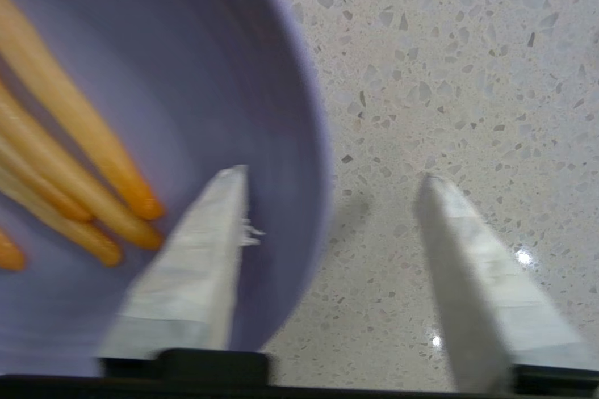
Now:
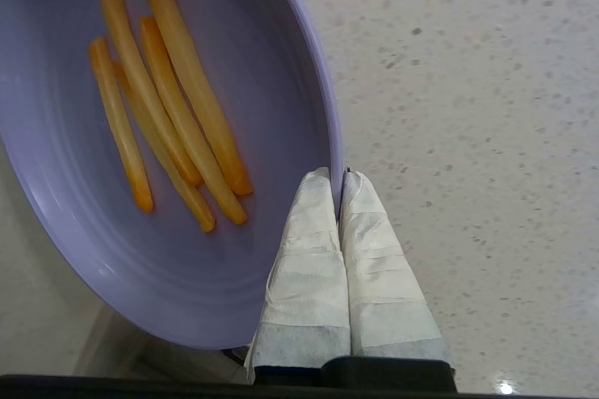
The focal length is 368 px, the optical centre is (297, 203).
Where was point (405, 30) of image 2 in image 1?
[332, 158]
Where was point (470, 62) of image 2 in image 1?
[413, 190]
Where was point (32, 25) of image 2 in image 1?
out of view
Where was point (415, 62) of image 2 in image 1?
[347, 192]
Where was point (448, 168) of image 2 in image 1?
[391, 294]
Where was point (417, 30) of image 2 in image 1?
[347, 158]
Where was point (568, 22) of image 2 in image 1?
[521, 147]
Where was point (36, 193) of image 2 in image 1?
out of view
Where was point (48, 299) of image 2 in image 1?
out of view
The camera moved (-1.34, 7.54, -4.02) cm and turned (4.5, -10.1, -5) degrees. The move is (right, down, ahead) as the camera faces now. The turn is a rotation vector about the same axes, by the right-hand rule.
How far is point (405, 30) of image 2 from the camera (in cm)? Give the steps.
In image 1: (332, 158)
Lens distortion: small
Without the rotation = (332, 158) rotated by (-4.5, 10.1, 5) degrees = (401, 192)
Parallax in y = 192 - 30 = 162 px
Pixels from centre = 192 - 203 = -11 px
Depth = (focal length * move down - pixels from centre * move ahead) / parallax = (368 * 7.54 - (-11) * (-4.02)) / 162 = (2774.72 - 44.22) / 162 = 2730.5 / 162 = 16.9 cm
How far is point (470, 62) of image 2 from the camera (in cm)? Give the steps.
In image 1: (413, 190)
Lens distortion: small
Without the rotation = (413, 190) rotated by (-4.5, 10.1, 5) degrees = (489, 233)
Parallax in y = 233 - 62 = 171 px
Pixels from centre = 233 - 203 = 30 px
Depth = (focal length * move down - pixels from centre * move ahead) / parallax = (368 * 7.54 - 30 * (-4.02)) / 171 = (2774.72 - (-120.6)) / 171 = 2895.32 / 171 = 16.9 cm
